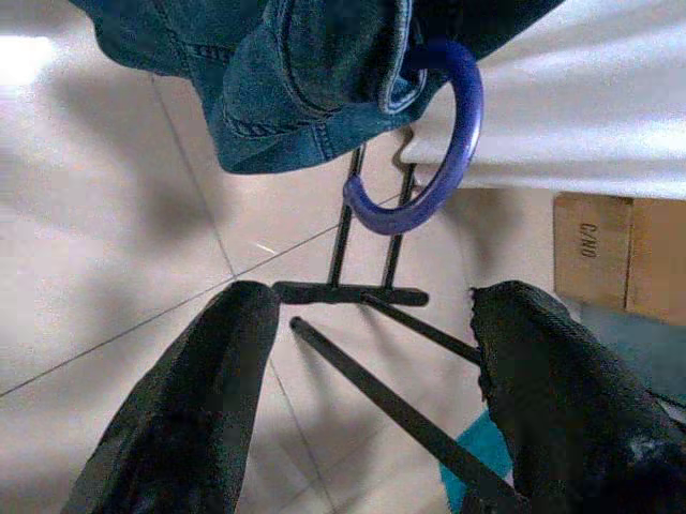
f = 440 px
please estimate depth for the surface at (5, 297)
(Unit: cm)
It's 56.9 cm away.

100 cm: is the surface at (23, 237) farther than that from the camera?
Nope

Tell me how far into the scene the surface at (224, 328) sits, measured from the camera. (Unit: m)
Maybe 0.077 m.

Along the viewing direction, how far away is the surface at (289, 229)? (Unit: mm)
It's roughly 758 mm from the lens.

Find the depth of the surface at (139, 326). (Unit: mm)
665 mm, roughly.

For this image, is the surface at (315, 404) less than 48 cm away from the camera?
Nope

